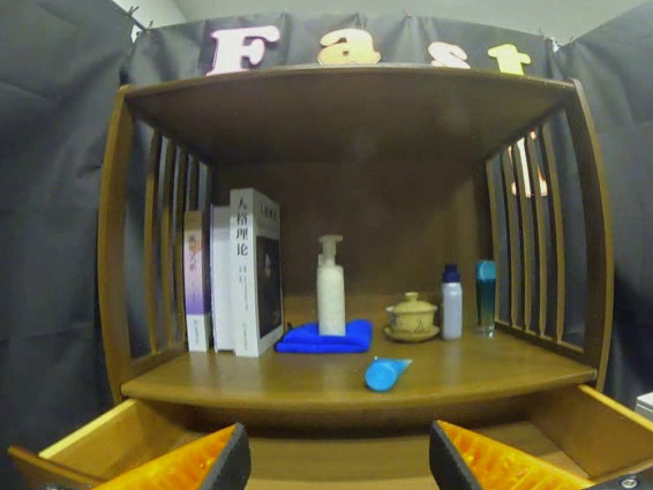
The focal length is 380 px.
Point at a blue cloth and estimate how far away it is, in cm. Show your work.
Position in the image: (300, 339)
Opposite edges: (281, 338), (370, 335)
Size in the image = sqrt((370 - 281)^2 + (338 - 335)^2) = 89 px
Real size ≈ 13.2 cm
Depth = focal length * real size / size in the image = 380 * 13.2 / 89 = 56.4 cm
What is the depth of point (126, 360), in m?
0.36
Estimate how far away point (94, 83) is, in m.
0.96
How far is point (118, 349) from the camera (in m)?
0.35
